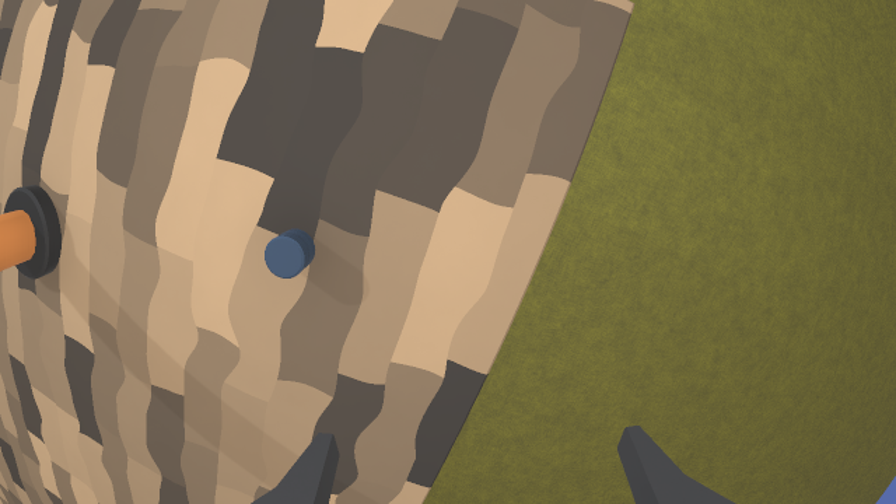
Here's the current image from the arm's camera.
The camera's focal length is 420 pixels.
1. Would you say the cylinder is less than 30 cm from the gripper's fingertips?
Yes
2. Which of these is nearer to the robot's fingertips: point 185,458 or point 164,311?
Closer one's point 164,311.
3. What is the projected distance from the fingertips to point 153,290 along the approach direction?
16.2 cm ahead.
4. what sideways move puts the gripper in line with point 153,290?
Roughly 25.3 cm left for point 153,290.
